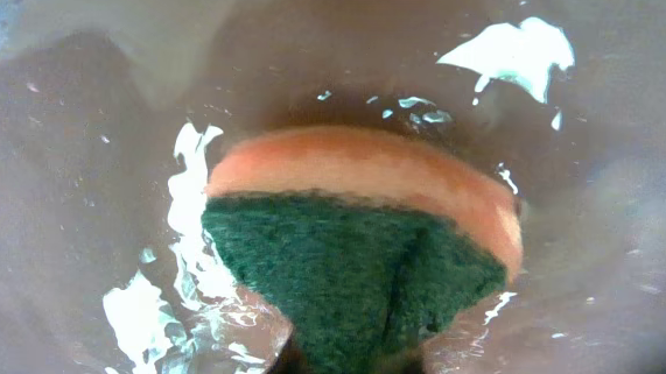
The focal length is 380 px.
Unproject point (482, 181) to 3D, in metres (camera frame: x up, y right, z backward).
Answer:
(0.001, 0.030, -0.075)

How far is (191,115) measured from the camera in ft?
0.245

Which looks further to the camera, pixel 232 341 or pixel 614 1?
pixel 232 341

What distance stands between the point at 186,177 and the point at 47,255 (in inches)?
1.86

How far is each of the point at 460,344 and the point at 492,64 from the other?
0.240ft

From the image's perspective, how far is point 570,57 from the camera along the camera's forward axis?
0.207 ft

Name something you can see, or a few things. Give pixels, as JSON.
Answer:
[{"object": "orange sponge", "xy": [356, 171]}]

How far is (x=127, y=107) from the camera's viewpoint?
0.246 feet

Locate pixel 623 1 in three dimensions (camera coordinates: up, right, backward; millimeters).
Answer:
(30, 46, -58)

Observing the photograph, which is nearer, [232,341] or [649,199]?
[649,199]

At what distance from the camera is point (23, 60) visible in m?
0.072

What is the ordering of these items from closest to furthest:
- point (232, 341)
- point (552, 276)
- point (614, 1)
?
point (614, 1) → point (552, 276) → point (232, 341)

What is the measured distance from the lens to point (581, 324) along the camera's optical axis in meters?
0.093

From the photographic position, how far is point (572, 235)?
0.265ft

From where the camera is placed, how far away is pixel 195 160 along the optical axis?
8.0cm

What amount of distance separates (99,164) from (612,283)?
0.119 metres

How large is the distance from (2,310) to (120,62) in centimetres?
8.8

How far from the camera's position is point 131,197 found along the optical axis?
8.6 cm
